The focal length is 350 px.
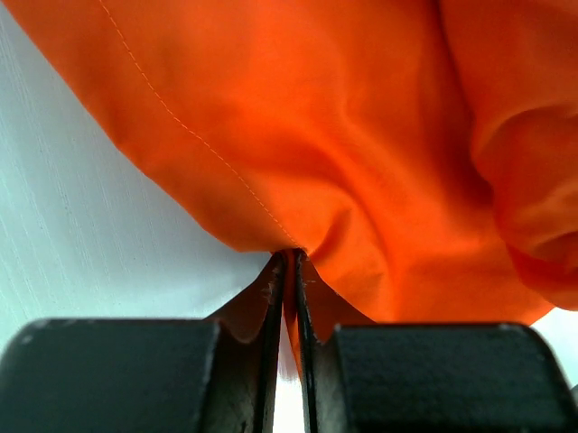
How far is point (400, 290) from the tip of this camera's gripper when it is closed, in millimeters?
56

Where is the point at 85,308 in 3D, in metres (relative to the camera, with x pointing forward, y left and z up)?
(0.119, 0.070, -0.031)

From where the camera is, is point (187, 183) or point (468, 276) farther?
point (468, 276)

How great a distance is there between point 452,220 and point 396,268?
0.03 m

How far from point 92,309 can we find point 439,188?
0.14m

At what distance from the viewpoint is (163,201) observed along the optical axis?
0.12 m

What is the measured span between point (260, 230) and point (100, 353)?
3.69 inches

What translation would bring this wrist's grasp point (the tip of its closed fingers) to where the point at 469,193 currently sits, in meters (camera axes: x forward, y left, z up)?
(0.005, -0.080, 0.028)

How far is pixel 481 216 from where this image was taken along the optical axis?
0.523 ft

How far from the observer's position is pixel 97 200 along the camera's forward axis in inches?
4.48

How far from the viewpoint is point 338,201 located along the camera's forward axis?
13.1 centimetres

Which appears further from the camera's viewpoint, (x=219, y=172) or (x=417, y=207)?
(x=417, y=207)

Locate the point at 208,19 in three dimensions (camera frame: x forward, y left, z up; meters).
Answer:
(0.100, 0.024, 0.056)

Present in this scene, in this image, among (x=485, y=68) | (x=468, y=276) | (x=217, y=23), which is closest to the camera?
(x=217, y=23)

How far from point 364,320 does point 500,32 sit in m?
0.11

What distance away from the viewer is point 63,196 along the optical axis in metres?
0.11

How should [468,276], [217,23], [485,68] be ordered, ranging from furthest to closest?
1. [468,276]
2. [485,68]
3. [217,23]

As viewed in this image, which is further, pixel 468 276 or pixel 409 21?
pixel 468 276

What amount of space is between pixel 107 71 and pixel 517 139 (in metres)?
0.15

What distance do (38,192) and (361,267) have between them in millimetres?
116

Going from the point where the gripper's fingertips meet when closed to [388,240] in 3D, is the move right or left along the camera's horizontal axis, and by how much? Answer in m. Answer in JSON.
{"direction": "right", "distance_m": 0.043}

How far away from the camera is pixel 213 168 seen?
0.11 m

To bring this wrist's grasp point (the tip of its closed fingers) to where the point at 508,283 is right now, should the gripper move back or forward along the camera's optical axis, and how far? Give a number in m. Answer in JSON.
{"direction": "forward", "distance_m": 0.028}

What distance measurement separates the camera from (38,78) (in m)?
0.10

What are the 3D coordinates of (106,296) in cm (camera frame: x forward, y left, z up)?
(12.1, 6.4, -2.7)

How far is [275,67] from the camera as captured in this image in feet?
0.37

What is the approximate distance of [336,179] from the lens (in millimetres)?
131
